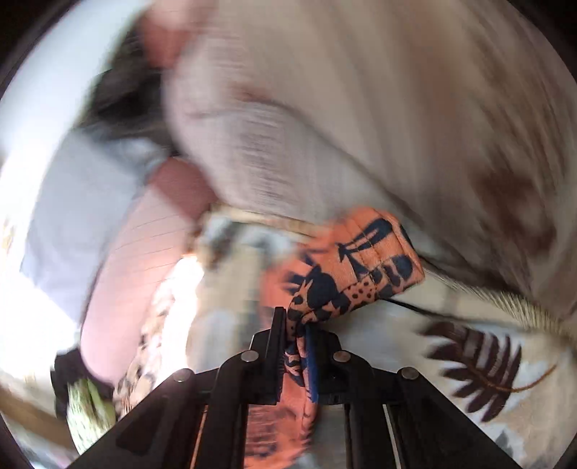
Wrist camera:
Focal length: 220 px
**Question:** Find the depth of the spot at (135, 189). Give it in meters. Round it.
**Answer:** around 0.44 meters

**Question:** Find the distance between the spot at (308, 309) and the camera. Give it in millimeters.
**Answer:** around 109 millimeters

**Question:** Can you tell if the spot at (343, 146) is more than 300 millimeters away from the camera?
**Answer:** no

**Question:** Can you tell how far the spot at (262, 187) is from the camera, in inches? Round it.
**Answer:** around 10 inches

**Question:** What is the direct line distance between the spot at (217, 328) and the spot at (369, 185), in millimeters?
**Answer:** around 243 millimeters

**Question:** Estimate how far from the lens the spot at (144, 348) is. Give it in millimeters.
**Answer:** around 393 millimeters

